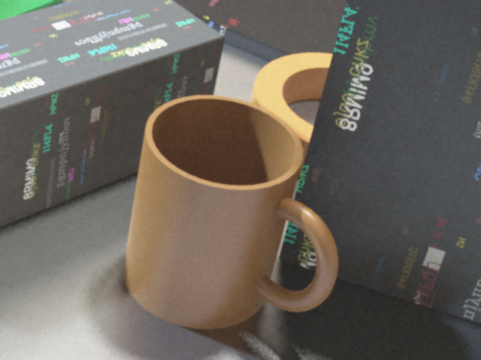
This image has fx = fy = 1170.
Quick one: how much further out is pixel 223,75 than pixel 143,172?
That's about 21.5 cm.
Tell me whether pixel 359,273 is closer to the camera than pixel 234,201. Return a boolean.
False
How far away from the viewer does the mug at pixel 216,228 sit?
I'd estimate 53.4 cm.
